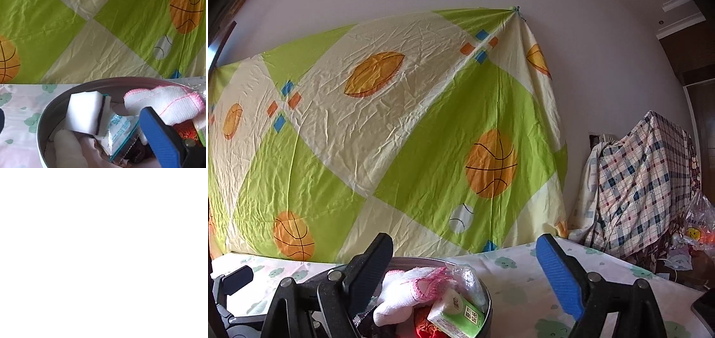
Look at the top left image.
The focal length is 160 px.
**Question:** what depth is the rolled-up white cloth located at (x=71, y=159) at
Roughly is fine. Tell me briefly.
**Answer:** It's roughly 17 cm from the lens.

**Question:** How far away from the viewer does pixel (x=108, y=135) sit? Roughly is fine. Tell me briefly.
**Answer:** 19 cm, roughly.

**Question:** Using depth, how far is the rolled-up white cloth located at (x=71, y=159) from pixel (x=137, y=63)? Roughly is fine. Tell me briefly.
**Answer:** My estimate is 34 cm.

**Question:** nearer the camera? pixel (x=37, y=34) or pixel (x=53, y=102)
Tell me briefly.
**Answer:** I'd say pixel (x=53, y=102).

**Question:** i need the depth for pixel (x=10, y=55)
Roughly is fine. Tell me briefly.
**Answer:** Its depth is about 35 cm.

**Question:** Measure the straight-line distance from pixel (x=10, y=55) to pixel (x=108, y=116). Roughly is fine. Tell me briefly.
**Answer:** roughly 30 cm

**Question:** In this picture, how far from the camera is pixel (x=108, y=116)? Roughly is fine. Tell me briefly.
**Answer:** Its depth is about 20 cm.

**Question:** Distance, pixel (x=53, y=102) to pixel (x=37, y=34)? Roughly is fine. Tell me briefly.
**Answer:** About 21 cm, straight-line.

